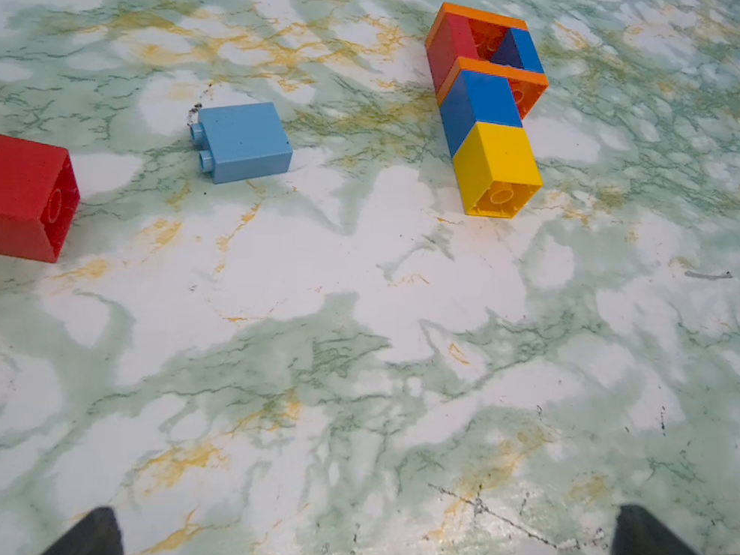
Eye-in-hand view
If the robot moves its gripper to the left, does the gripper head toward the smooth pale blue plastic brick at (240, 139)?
Yes.
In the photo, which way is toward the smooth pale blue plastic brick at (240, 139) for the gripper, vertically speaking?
up
